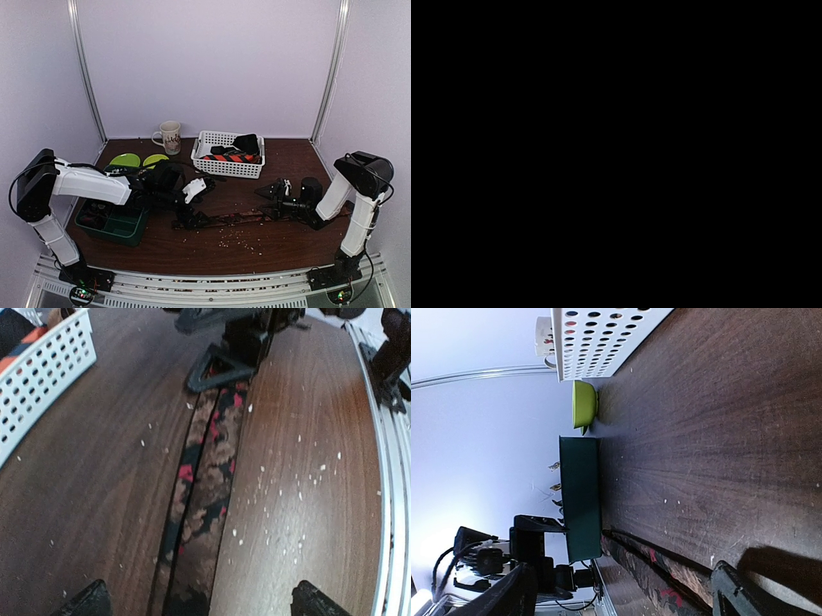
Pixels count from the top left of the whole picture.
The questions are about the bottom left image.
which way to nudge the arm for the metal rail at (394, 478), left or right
right

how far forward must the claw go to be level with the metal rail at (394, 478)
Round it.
14 centimeters

